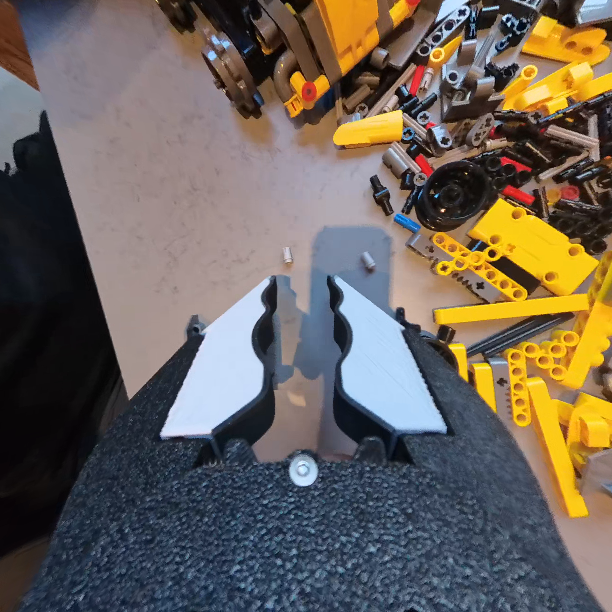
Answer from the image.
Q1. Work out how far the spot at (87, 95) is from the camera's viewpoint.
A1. approx. 7.6 inches

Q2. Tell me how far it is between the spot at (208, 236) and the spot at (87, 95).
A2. approx. 5.9 inches

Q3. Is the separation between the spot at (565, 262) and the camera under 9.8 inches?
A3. yes

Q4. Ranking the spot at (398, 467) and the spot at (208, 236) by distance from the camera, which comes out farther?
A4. the spot at (208, 236)

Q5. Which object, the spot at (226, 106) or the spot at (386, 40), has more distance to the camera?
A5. the spot at (226, 106)

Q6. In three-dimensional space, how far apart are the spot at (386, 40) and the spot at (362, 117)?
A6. approx. 1.6 inches

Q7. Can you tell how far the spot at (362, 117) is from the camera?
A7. approx. 5.9 inches

